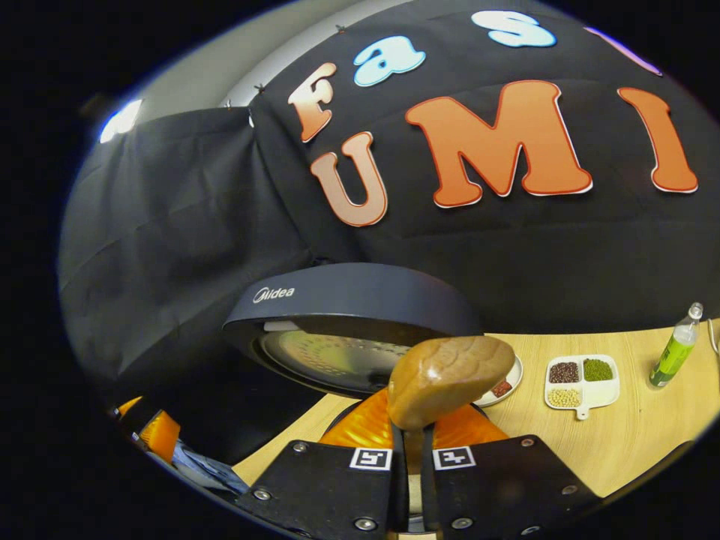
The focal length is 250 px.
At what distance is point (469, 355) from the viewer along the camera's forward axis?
2.74 inches

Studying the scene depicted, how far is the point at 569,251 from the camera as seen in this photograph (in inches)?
14.53

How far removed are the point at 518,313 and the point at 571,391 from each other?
29.9cm

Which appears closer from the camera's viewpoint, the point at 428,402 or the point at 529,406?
the point at 428,402

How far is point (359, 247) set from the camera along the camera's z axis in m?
0.783

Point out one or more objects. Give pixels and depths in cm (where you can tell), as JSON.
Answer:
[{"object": "bench", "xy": [632, 442]}, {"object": "green bottle", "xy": [673, 348]}, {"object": "divided dish", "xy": [581, 381], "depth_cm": 25.4}, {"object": "wooden spoon", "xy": [445, 379], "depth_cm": 6.6}]

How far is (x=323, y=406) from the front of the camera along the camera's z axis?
0.500 meters

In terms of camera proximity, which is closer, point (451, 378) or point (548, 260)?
point (451, 378)

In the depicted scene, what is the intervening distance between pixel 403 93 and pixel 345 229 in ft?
1.703

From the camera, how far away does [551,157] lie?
30.8 centimetres

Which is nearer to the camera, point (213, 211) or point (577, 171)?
point (577, 171)

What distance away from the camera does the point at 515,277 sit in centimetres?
48.7

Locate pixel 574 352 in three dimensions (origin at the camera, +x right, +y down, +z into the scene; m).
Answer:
(0.458, 0.212, 0.338)

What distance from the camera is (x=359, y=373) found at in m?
0.225

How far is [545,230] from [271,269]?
928 millimetres

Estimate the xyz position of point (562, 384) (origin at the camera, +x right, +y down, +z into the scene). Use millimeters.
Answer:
(366, 251, 278)

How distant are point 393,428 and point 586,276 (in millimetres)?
563

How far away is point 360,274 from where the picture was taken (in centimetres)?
11.4
